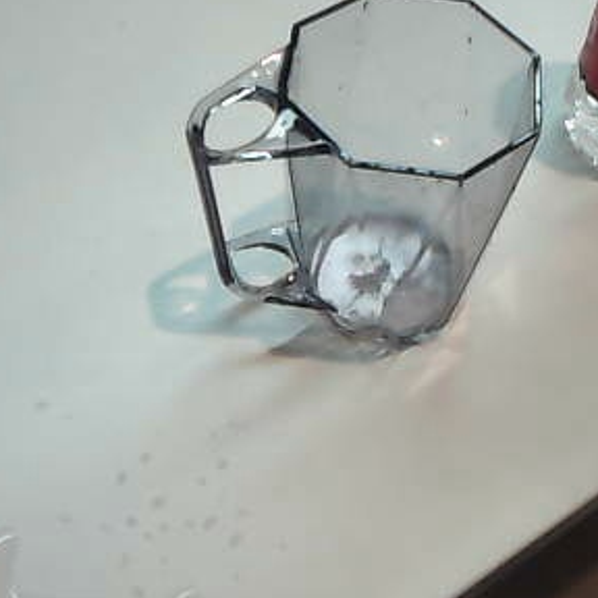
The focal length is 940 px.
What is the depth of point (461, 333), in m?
0.35
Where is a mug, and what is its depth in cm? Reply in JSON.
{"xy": [401, 94], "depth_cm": 33.0}
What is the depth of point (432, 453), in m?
0.33
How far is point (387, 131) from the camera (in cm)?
34.1
